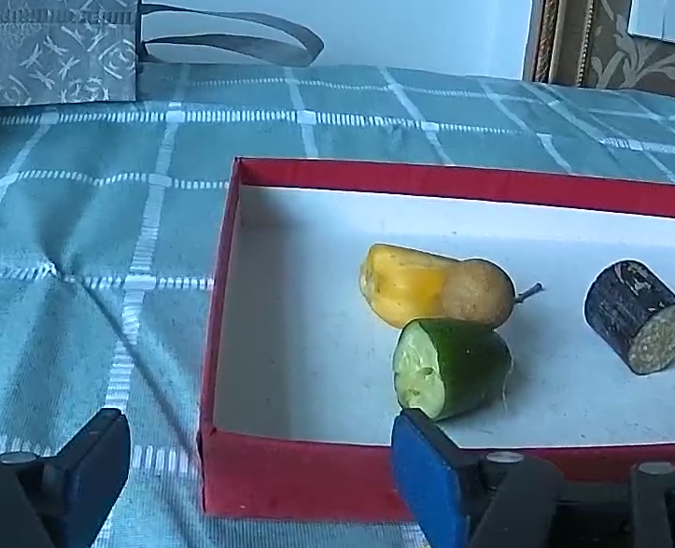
nearer to lens (the point at <595, 432> / the point at <28, 229>): the point at <595, 432>
the point at <357, 532> distance from viewpoint: 7.4 in
the point at <595, 432> / the point at <174, 534> distance: 5.8 in
range to the point at <495, 211>: 13.6 in
